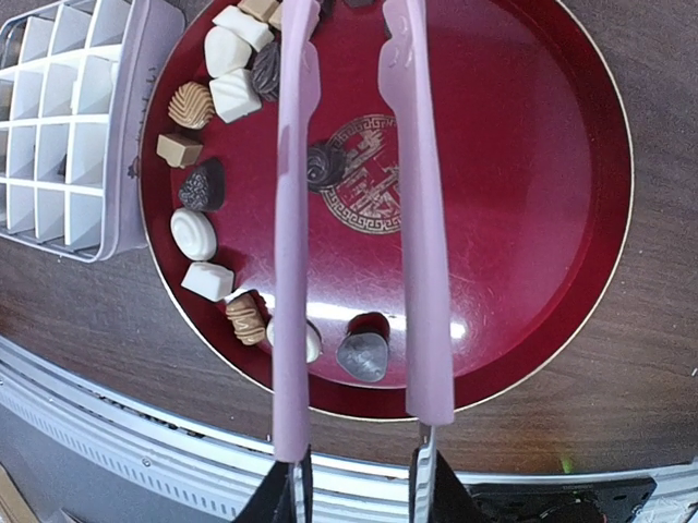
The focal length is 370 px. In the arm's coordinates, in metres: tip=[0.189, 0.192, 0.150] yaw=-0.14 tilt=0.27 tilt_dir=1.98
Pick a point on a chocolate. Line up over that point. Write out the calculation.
Chocolate: pixel (267, 60)
Going straight down, the gripper lands at: (391, 306)
Offset right in the image ≈ -0.066 m
Offset up in the image ≈ 0.150 m
Image right, in the arm's axes = (cos(yaw), sin(yaw)) = (cos(-0.14), sin(-0.14)) = (0.990, -0.140)
Image up, in the arm's axes = (-sin(yaw), cos(yaw)) = (0.140, 0.990)
Move = offset right · image right + offset up · image up = -0.066 · (0.990, -0.140) + 0.150 · (0.140, 0.990) = (-0.044, 0.158) m
Target = tip + move = (0.189, 0.192) + (-0.044, 0.158) = (0.145, 0.350) m
Length of the move = √((-0.044)² + 0.158²) = 0.164 m
Lined up to begin with (within 0.02 m)? 0.164 ≥ 0.02, so no
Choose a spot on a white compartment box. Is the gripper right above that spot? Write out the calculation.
White compartment box: pixel (81, 60)
Going straight down, the gripper lands at: (391, 306)
Offset right in the image ≈ -0.189 m
Offset up in the image ≈ 0.170 m
Image right, in the arm's axes = (cos(yaw), sin(yaw)) = (cos(-0.14), sin(-0.14)) = (0.990, -0.140)
Image up, in the arm's axes = (-sin(yaw), cos(yaw)) = (0.140, 0.990)
Move = offset right · image right + offset up · image up = -0.189 · (0.990, -0.140) + 0.170 · (0.140, 0.990) = (-0.163, 0.195) m
Target = tip + move = (0.189, 0.192) + (-0.163, 0.195) = (0.026, 0.387) m
Length of the move = √((-0.163)² + 0.195²) = 0.254 m
Lined up (within 0.02 m)? 0.254 ≥ 0.02, so no
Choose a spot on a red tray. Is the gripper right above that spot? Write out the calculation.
Red tray: pixel (537, 151)
Going straight down, the gripper lands at: (391, 306)
Offset right in the image ≈ 0.090 m
Offset up in the image ≈ 0.095 m
Image right, in the arm's axes = (cos(yaw), sin(yaw)) = (cos(-0.14), sin(-0.14)) = (0.990, -0.140)
Image up, in the arm's axes = (-sin(yaw), cos(yaw)) = (0.140, 0.990)
Move = offset right · image right + offset up · image up = 0.090 · (0.990, -0.140) + 0.095 · (0.140, 0.990) = (0.102, 0.081) m
Target = tip + move = (0.189, 0.192) + (0.102, 0.081) = (0.291, 0.273) m
Length of the move = √(0.102² + 0.081²) = 0.130 m
Lined up (within 0.02 m)? 0.130 ≥ 0.02, so no
